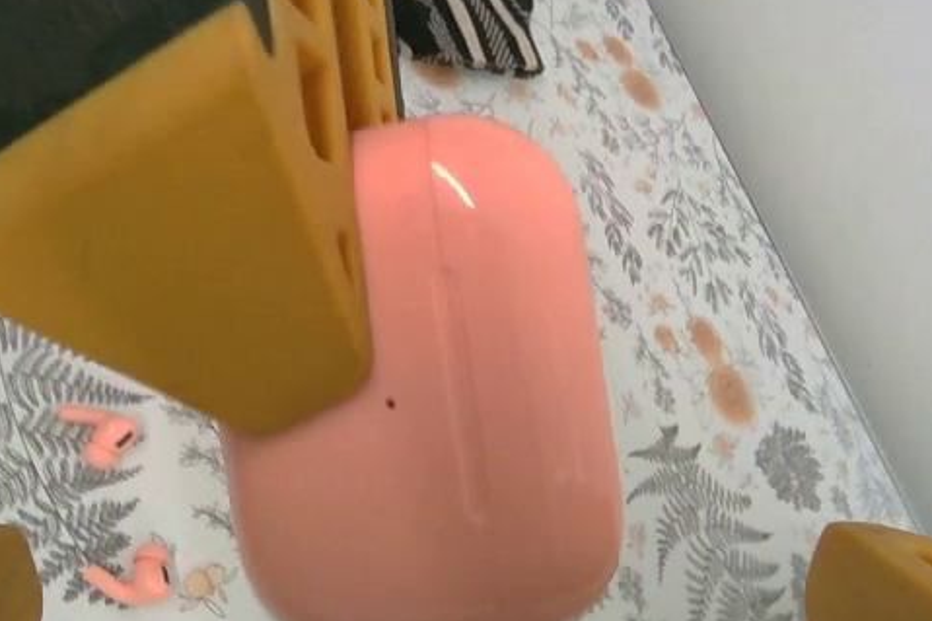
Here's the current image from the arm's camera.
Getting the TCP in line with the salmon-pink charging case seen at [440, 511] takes 2 mm right and 17 mm up.
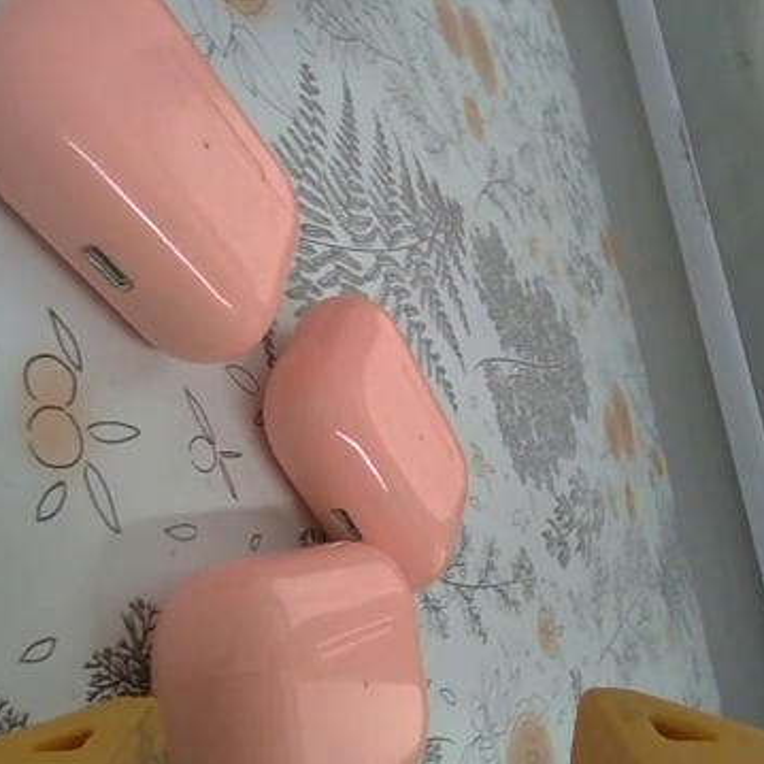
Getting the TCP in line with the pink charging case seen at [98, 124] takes 35 mm left and 60 mm up.
